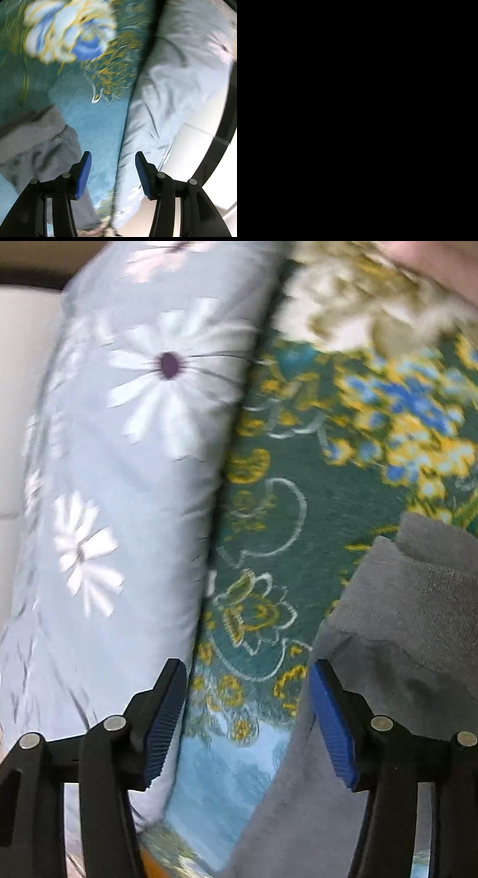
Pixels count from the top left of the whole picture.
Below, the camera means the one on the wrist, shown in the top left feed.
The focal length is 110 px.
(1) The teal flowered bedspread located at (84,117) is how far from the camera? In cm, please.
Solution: 22.4 cm
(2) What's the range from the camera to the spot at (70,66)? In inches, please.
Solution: 6.9 in
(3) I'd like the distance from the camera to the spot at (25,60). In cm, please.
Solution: 11.5 cm
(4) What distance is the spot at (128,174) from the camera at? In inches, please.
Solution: 17.3 in
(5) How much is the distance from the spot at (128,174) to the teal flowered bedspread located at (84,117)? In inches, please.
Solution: 13.6 in
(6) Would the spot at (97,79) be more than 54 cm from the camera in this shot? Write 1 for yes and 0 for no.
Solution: 0
